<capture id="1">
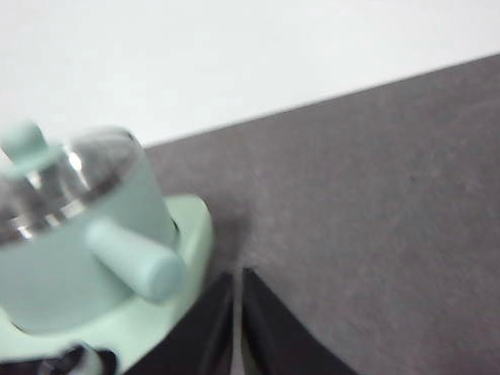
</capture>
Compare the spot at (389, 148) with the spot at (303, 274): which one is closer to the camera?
The closer one is the spot at (303, 274).
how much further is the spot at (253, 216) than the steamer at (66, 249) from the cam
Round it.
About 19 centimetres.
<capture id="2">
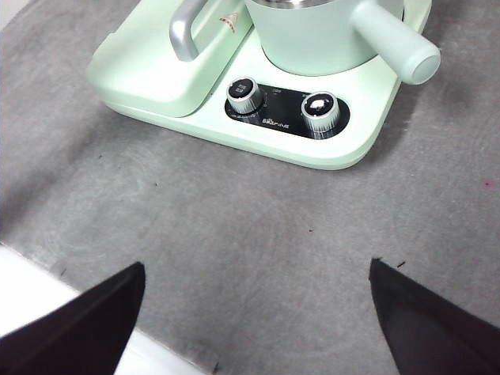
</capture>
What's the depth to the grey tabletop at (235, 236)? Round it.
Depth: 37 centimetres.
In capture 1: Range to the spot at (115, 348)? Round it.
It's roughly 30 centimetres from the lens.
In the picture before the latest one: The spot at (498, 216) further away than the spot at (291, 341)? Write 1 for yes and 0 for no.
1
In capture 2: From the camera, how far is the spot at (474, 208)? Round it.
About 31 centimetres from the camera.
